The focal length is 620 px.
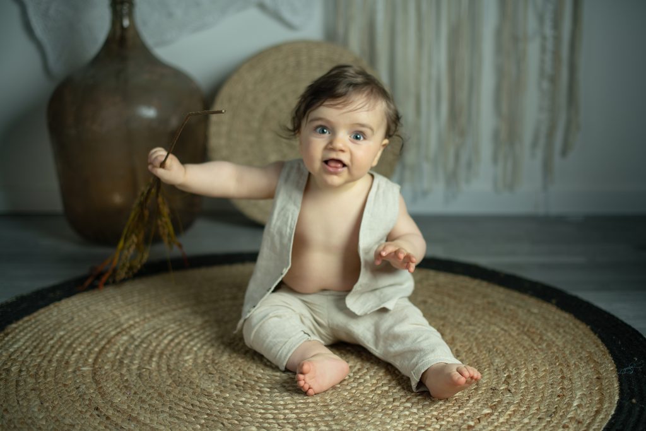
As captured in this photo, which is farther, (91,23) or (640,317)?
(91,23)

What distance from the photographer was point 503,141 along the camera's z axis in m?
1.83

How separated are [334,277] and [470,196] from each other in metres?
1.05

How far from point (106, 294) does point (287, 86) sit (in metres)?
0.82

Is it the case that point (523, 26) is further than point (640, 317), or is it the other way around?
point (523, 26)

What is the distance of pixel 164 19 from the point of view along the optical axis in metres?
1.77

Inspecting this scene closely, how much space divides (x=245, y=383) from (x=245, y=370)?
0.04 meters

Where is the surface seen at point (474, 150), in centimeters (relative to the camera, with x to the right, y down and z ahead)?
(45, -19, 183)

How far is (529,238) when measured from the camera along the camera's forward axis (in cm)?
166

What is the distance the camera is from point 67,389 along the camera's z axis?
0.82 meters

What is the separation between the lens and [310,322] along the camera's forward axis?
97 centimetres

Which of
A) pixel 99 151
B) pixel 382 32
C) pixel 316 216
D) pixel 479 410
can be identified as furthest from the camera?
pixel 382 32

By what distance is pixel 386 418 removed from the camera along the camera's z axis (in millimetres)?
766

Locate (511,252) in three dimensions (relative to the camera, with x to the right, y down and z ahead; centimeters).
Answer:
(46, 9, 152)

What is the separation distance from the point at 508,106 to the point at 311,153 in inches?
43.4

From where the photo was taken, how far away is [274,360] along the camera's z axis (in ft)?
2.93

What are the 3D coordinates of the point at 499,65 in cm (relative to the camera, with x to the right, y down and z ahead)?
(51, -43, 180)

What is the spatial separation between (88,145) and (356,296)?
87cm

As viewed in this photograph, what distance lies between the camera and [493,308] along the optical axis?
3.67ft

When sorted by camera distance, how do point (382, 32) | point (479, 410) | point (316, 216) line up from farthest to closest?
point (382, 32)
point (316, 216)
point (479, 410)

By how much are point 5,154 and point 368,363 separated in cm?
145

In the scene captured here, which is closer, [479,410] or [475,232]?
[479,410]

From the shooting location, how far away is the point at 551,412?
30.5 inches
